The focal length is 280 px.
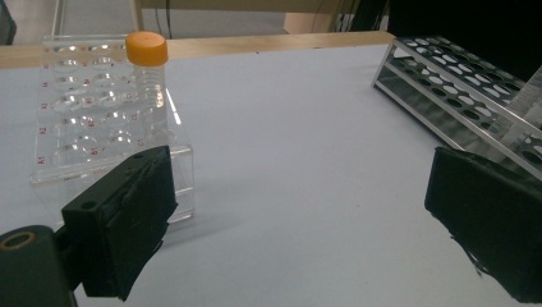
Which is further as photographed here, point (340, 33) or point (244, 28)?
point (244, 28)

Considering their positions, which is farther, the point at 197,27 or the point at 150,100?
the point at 197,27

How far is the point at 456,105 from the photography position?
325mm

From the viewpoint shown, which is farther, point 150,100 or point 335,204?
point 335,204

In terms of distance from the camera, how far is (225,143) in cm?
27.3

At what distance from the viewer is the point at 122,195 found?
65 millimetres

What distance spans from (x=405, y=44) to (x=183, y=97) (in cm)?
28.5

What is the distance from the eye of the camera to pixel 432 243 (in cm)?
23.3

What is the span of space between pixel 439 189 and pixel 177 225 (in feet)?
0.571

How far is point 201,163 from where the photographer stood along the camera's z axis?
0.823 feet

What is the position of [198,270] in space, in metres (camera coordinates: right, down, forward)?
(-0.048, 0.078, 0.185)

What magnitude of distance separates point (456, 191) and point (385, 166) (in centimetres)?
21.9

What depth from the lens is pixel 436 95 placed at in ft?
1.082

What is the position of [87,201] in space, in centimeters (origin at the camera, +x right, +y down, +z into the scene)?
(-4.0, 1.1, 6.1)

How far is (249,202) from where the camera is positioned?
0.754ft

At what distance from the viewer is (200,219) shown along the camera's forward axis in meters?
0.212

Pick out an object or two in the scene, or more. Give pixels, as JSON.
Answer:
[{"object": "metal rack", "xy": [448, 82]}, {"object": "clear rack", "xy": [96, 115]}]

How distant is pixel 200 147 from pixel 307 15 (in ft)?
6.048
